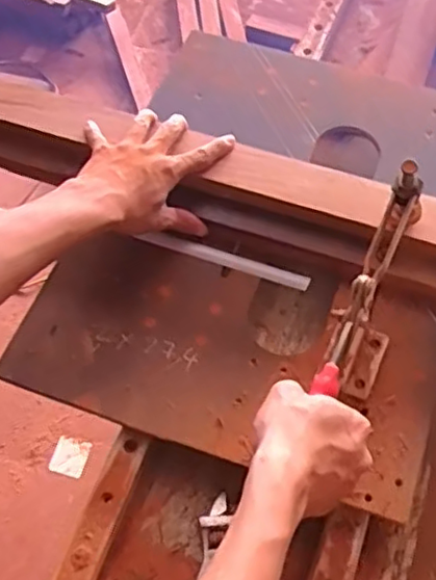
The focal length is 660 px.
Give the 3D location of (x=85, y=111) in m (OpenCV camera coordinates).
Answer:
(-0.141, -0.191, 0.705)

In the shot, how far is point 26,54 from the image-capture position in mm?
1893

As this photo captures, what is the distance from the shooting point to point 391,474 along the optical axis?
570 millimetres

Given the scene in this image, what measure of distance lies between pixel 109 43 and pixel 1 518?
1354mm

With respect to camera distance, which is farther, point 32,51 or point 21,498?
point 32,51

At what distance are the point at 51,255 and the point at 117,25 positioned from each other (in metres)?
1.64

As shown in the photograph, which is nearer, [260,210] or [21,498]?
[260,210]

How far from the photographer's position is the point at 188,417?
600mm

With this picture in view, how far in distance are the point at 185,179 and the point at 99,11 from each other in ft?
4.92

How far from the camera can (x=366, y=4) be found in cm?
93.0

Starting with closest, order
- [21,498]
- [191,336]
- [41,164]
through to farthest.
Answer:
[191,336], [41,164], [21,498]

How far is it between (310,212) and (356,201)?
0.05m

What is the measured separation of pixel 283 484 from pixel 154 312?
0.27 m

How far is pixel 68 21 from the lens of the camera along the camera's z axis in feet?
6.31

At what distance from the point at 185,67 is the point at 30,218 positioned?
363 millimetres

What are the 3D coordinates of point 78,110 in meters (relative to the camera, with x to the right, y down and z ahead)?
(-0.149, -0.192, 0.704)

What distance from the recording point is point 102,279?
0.67 metres

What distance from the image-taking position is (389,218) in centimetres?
58.9

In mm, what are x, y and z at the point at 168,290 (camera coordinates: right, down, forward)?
(-50, 0, 665)

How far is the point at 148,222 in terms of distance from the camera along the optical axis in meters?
0.63

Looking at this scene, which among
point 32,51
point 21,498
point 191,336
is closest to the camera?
point 191,336

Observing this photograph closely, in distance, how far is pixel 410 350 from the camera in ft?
2.04

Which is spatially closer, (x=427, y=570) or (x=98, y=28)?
(x=427, y=570)
